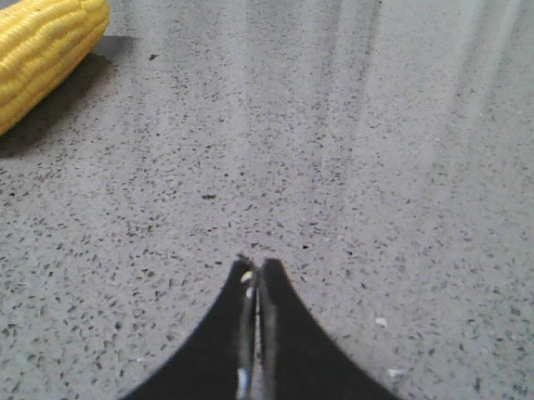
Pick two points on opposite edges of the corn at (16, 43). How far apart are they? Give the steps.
Actual size ≈ 5.1 cm
Opposite edges: (0, 11), (44, 99)
Apparent size = √((44 − 0)² + (99 − 11)²) = 98 px
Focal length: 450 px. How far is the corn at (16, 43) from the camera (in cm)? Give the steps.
Depth = focal length × actual size / apparent size = 450 × 5.1 / 98 = 23.4 cm
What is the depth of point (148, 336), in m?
0.15
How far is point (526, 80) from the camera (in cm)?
31.2
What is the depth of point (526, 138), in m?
0.25
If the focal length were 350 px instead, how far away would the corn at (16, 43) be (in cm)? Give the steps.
Depth = focal length × actual size / apparent size = 350 × 5.1 / 98 = 18.2 cm
